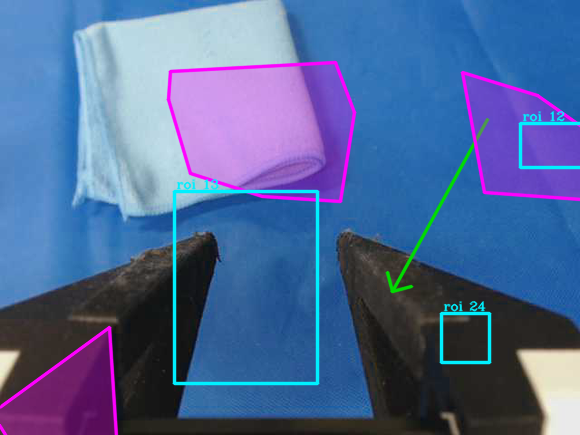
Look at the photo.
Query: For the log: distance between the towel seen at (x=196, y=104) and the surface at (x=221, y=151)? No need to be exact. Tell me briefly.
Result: It comes to 4 centimeters.
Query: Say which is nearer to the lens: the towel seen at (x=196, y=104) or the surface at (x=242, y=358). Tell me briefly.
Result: That's the surface at (x=242, y=358).
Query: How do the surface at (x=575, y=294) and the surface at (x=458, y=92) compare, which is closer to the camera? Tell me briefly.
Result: It's the surface at (x=575, y=294).
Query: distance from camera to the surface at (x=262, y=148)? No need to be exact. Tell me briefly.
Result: Its depth is about 35 centimeters.
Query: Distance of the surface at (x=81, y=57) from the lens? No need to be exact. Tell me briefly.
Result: The depth is 40 centimeters.
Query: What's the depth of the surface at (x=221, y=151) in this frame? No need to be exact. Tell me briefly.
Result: Approximately 36 centimeters.
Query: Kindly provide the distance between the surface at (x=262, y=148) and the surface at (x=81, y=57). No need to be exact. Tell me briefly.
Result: approx 15 centimeters
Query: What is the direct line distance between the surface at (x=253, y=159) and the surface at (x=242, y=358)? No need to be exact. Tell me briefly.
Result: My estimate is 12 centimeters.
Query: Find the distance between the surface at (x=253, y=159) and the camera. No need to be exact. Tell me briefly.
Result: Roughly 35 centimeters from the viewpoint.
